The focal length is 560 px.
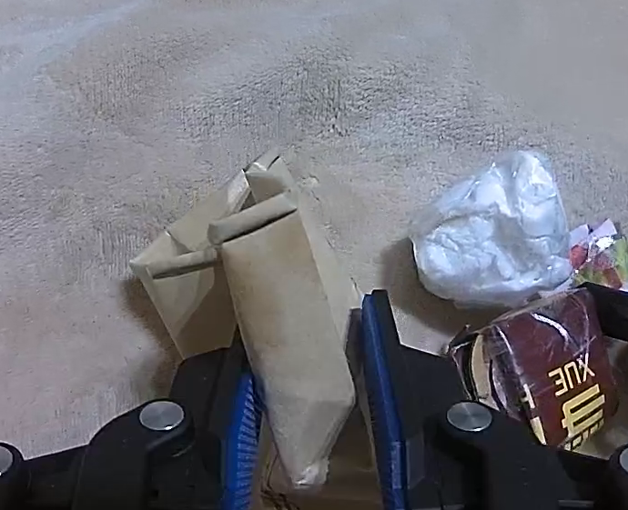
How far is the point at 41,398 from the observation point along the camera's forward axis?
0.127m

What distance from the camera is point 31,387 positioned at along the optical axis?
0.127 meters

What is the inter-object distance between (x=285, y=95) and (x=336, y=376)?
0.121 metres

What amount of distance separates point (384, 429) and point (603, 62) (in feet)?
1.085

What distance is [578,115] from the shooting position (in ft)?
0.871

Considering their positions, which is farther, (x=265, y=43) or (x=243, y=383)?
(x=265, y=43)

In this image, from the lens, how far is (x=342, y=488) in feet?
0.341

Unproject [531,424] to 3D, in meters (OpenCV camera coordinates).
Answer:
(0.069, 0.056, 0.166)

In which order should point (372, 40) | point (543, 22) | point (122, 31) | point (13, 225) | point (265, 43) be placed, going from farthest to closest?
point (543, 22) → point (372, 40) → point (265, 43) → point (122, 31) → point (13, 225)

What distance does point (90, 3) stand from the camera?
7.55 inches

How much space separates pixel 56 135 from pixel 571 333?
0.589ft

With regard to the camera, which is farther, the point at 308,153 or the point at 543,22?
the point at 543,22

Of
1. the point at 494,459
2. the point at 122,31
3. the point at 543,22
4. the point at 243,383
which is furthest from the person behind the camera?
the point at 543,22

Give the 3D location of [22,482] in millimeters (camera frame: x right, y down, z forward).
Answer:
(-42, 35, 70)

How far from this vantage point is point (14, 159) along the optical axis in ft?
0.475

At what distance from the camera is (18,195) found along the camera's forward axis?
14.2cm

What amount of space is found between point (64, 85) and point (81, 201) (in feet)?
0.124

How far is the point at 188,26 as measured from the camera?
18.2 centimetres

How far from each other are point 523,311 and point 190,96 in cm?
13.2

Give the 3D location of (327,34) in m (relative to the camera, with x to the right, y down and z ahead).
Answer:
(0.005, -0.086, 0.209)

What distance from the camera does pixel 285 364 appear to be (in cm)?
9.5

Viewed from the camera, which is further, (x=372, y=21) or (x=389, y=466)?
(x=372, y=21)

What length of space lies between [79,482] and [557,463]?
0.068m
